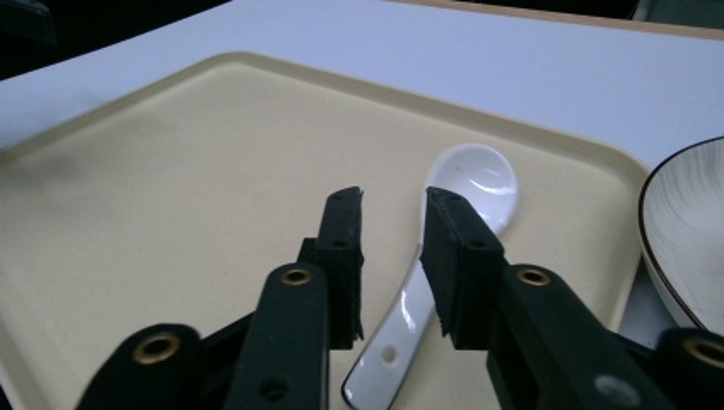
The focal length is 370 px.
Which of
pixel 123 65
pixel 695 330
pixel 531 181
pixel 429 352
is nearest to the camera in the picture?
pixel 695 330

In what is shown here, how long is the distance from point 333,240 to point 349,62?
30.8 centimetres

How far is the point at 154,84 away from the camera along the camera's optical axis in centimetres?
33.5

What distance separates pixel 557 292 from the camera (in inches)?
2.58

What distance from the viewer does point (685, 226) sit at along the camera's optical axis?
16.2 cm

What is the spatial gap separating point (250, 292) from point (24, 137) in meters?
0.28

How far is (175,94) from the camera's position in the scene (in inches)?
13.18

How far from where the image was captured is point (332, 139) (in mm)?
259

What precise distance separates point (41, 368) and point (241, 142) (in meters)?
0.17

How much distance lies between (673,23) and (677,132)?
1459 mm

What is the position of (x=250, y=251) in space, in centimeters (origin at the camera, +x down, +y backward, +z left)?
(2.4, -19.2, 5.8)

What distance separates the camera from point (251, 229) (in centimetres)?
20.3

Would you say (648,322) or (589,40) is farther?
(589,40)

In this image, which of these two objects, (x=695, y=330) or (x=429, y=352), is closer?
(x=695, y=330)

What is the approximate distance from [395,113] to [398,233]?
0.385 feet

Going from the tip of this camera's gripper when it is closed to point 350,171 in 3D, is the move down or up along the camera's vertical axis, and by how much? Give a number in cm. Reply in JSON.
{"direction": "up", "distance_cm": 2.7}

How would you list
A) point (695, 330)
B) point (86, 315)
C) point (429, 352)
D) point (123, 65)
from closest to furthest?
point (695, 330) < point (429, 352) < point (86, 315) < point (123, 65)

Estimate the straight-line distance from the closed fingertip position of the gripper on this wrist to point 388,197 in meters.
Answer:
0.10

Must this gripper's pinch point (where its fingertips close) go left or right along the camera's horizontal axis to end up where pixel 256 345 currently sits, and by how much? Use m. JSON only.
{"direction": "left", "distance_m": 0.024}

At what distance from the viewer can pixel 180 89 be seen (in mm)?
341

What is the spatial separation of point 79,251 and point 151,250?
43 millimetres

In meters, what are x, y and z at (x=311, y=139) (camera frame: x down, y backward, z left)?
(-0.046, -0.262, 0.035)

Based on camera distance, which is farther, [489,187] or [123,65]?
[123,65]

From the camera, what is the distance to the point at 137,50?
43.4 centimetres

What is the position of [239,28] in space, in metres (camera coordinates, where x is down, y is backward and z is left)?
(-0.217, -0.455, 0.149)

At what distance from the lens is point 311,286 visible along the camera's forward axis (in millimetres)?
69

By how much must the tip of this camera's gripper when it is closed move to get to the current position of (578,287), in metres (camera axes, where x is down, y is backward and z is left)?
(0.029, -0.045, -0.084)
